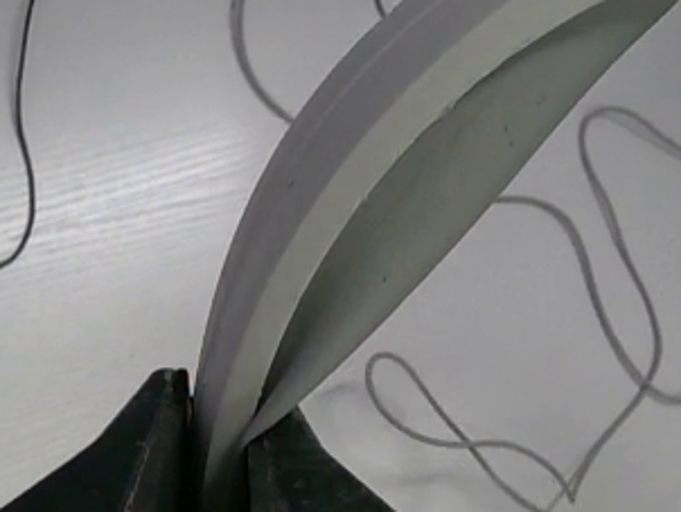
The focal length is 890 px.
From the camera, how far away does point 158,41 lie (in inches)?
22.04

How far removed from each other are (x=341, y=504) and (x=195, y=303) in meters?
0.454

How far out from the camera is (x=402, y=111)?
0.110m

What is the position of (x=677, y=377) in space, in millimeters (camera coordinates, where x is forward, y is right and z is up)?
(725, 266, -98)

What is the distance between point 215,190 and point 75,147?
0.091 m

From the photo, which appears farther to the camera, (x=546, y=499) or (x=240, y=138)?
(x=546, y=499)

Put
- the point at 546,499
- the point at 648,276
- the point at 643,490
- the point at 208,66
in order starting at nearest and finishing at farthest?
the point at 208,66 < the point at 546,499 < the point at 643,490 < the point at 648,276

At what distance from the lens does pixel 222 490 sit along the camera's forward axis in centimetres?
11.5

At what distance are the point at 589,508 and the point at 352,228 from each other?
1.936ft

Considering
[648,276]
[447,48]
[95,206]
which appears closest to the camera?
[447,48]

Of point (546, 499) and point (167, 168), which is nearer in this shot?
point (167, 168)

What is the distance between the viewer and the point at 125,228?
52.1cm

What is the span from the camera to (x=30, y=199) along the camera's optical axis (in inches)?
19.55

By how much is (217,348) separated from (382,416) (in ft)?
1.565

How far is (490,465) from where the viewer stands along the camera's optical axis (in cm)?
61.6

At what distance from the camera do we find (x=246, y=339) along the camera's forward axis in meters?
0.111

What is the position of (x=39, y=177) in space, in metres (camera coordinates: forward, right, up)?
(0.502, -0.176, 0.046)

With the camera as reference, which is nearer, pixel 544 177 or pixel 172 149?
pixel 172 149

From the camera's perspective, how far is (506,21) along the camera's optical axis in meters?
0.111

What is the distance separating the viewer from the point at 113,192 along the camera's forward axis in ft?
1.715

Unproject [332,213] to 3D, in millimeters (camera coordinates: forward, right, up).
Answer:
(111, -1, 5)

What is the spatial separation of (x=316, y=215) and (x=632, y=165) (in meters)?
0.689

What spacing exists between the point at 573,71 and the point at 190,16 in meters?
0.483
